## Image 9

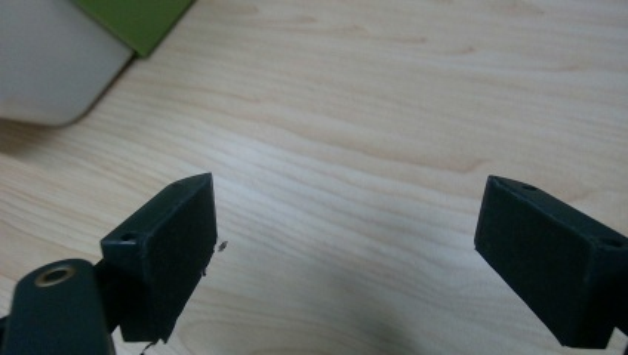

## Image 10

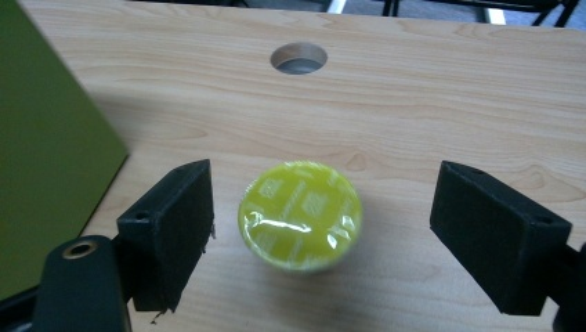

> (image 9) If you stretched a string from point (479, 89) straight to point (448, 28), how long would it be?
2.6 inches.
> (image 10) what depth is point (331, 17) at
12.0 inches.
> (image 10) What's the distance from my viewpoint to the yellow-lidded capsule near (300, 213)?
4.9 inches.
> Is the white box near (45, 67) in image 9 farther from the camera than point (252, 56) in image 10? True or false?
False.
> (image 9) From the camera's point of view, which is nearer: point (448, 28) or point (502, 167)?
Point (502, 167).
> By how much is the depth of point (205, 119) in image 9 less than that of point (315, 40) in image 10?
3.3 inches.
